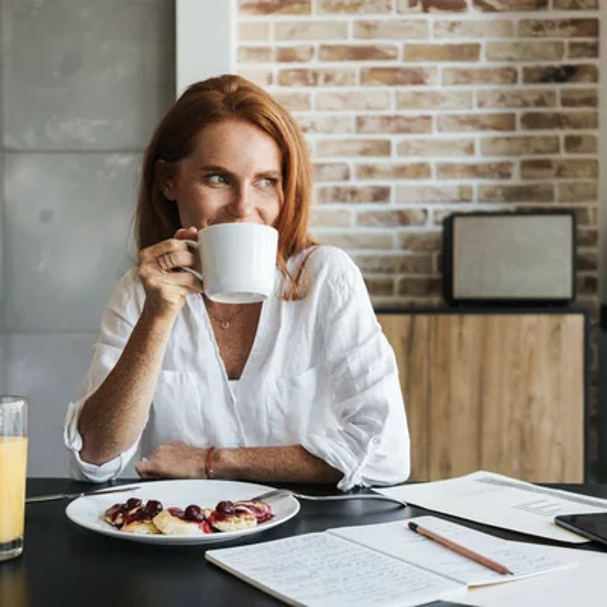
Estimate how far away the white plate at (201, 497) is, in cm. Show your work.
Edges: (64, 510), (300, 510)
True size ≈ 27.7 cm
Size in the image = 300 - 64 = 236 px
Focal length ≈ 890 px
Distance from the camera = focal length · true size / size in the image = 890 · 27.7 / 236 = 104.5 cm
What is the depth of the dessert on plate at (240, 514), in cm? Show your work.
Edges: (208, 517), (272, 517)
True size ≈ 6.7 cm
Size in the image = 272 - 208 = 64 px
Distance from the camera = focal length · true size / size in the image = 890 · 6.7 / 64 = 93.2 cm
